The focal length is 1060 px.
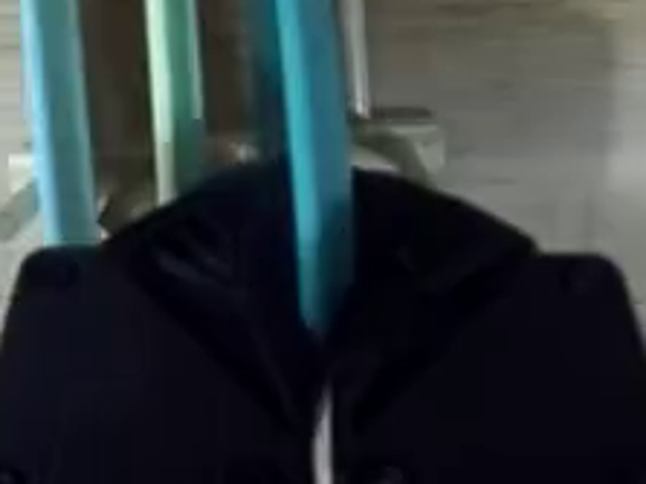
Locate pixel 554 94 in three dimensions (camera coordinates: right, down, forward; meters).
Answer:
(0.070, -0.045, 0.317)

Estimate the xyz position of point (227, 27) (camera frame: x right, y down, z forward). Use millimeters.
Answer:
(-28, -62, 300)

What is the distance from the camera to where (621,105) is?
1.046ft

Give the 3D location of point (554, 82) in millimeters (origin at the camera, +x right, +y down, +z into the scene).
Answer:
(70, -48, 316)

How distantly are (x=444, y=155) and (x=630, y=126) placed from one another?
5.8 cm

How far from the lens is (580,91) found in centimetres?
31.7

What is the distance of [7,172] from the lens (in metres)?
0.32

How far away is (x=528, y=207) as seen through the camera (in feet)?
1.07

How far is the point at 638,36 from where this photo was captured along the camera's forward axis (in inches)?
12.32

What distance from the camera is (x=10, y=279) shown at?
0.33 m

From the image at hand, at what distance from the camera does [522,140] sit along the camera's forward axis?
12.63 inches

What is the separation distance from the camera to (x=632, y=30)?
1.024 feet

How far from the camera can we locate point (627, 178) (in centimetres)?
32.5
